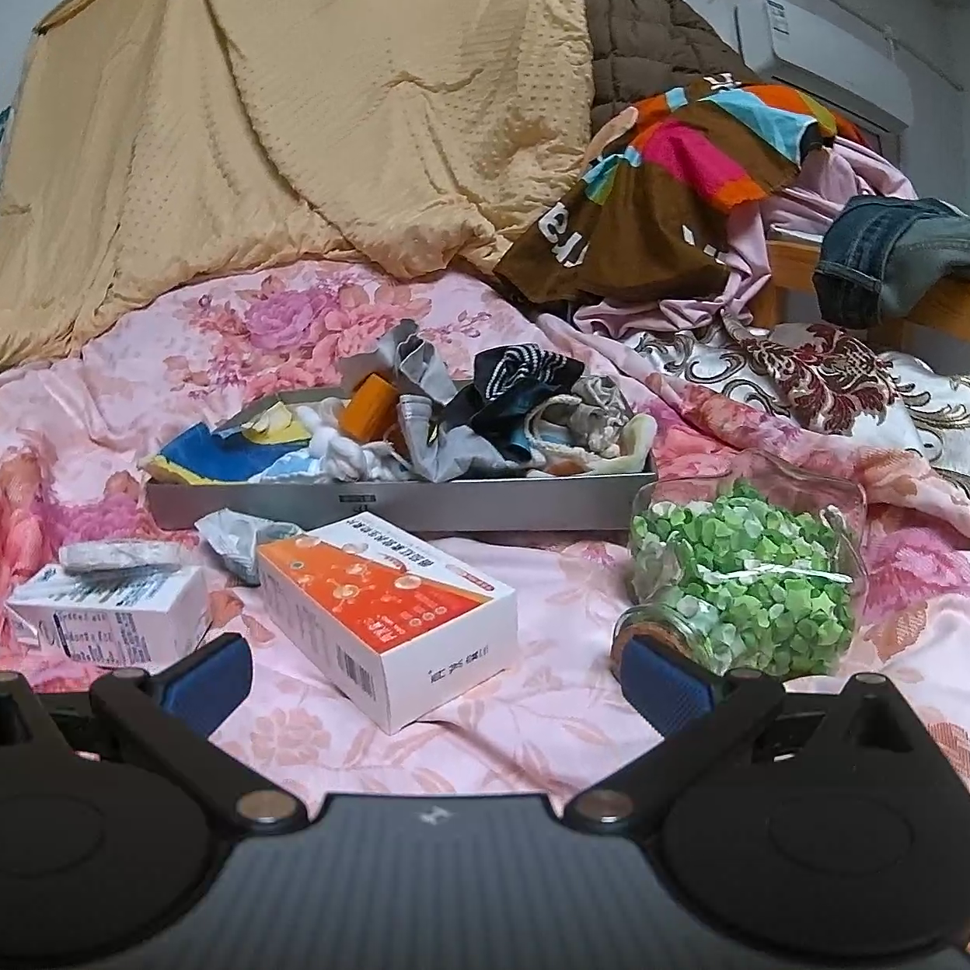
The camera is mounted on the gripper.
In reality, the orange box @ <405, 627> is 84 millimetres wide.
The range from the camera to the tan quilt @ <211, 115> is 829 millimetres.
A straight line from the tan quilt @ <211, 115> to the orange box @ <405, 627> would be 1045 millimetres long.
